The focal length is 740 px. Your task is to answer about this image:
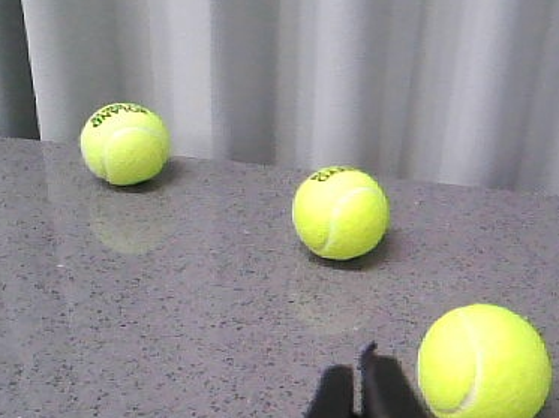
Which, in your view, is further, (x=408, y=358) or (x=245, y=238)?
(x=245, y=238)

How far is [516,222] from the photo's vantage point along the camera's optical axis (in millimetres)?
588

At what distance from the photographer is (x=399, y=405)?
0.314ft

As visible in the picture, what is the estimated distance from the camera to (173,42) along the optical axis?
2.203ft

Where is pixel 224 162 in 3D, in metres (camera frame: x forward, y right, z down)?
(0.677, -0.050, -0.042)

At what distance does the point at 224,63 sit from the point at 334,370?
0.582 m

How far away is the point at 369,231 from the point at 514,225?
15.1 cm

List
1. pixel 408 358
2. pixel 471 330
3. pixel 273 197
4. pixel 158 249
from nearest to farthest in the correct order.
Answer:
1. pixel 471 330
2. pixel 408 358
3. pixel 158 249
4. pixel 273 197

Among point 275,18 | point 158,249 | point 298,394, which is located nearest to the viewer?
point 298,394

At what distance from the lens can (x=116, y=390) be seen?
1.329ft

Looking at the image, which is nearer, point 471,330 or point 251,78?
point 471,330

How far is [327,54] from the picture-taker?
0.648 metres

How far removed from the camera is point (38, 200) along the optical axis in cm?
60.2

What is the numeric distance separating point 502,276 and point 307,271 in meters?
0.139

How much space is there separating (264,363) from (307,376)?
2.7cm

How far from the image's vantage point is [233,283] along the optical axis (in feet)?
1.636

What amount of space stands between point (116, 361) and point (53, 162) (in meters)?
0.291

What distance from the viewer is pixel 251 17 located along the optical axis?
0.659 metres

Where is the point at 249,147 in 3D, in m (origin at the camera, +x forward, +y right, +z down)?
(0.716, -0.028, -0.059)

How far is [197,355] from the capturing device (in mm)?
431

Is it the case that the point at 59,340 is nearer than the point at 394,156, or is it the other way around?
the point at 59,340

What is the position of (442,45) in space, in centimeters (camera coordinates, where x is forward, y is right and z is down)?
(63.9, 14.3, -14.3)

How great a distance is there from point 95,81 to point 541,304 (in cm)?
45.6
